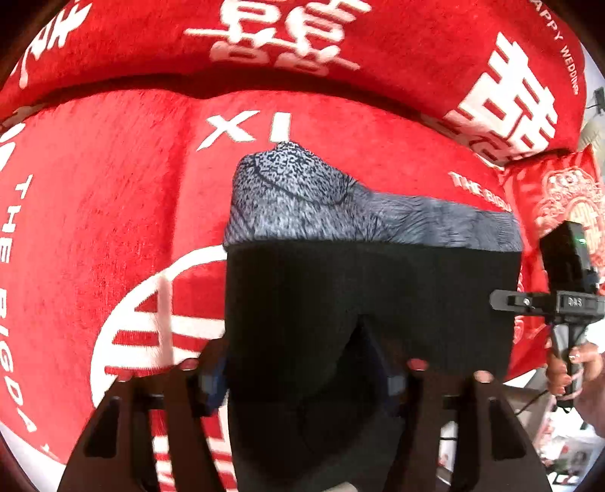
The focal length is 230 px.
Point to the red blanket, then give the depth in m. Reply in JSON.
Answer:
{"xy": [114, 227], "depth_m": 0.148}

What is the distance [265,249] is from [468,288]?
0.491ft

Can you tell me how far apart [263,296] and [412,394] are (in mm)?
71

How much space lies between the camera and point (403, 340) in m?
0.115

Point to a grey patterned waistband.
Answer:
(302,201)

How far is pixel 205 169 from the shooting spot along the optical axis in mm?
201

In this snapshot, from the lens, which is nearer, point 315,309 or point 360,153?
point 315,309

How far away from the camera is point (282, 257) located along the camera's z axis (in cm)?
9.5

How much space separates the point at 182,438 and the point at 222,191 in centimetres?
18.9

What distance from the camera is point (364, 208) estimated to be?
0.377 ft

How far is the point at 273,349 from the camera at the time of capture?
9.4 cm

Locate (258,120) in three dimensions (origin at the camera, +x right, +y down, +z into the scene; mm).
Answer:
(-50, -148, 218)

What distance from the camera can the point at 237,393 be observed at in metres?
0.089

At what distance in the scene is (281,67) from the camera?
0.202m

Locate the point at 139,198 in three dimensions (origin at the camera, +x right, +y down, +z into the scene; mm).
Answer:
(-148, -53, 166)

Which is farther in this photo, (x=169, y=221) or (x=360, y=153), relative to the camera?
(x=360, y=153)

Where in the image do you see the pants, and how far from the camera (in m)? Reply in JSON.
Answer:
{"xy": [370, 302], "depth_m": 0.111}

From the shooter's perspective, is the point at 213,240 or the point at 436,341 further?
the point at 213,240

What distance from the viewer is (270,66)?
199mm

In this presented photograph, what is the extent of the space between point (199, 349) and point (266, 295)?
0.109 meters
